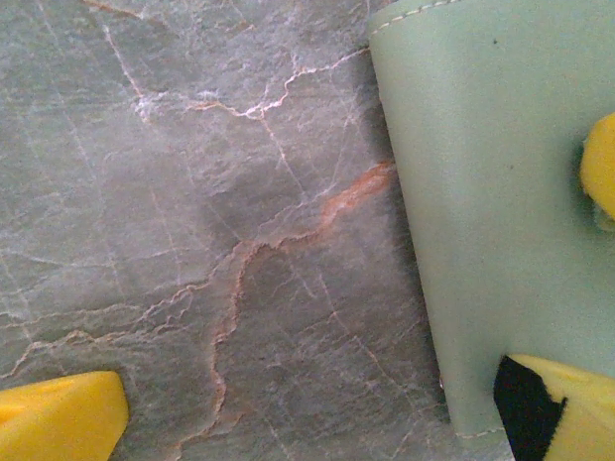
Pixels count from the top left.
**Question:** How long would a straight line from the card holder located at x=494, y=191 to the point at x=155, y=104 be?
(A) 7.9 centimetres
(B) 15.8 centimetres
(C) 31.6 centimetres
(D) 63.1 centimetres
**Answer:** (A) 7.9 centimetres

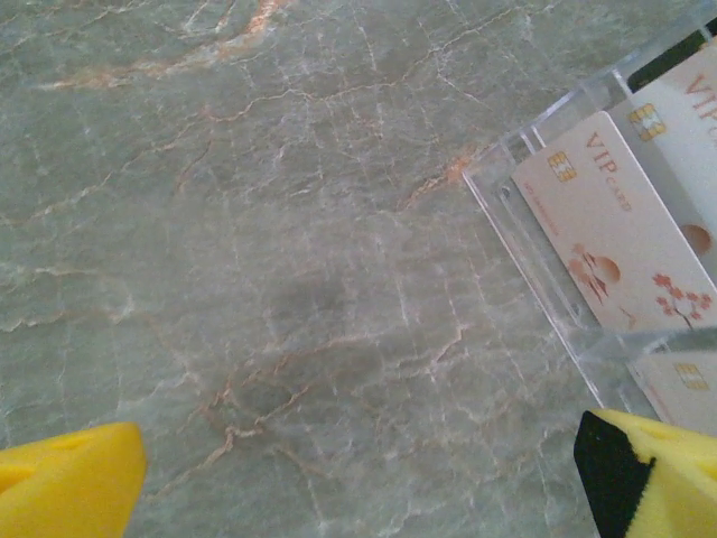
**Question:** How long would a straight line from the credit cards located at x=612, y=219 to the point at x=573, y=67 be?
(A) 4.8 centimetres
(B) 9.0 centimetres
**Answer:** (B) 9.0 centimetres

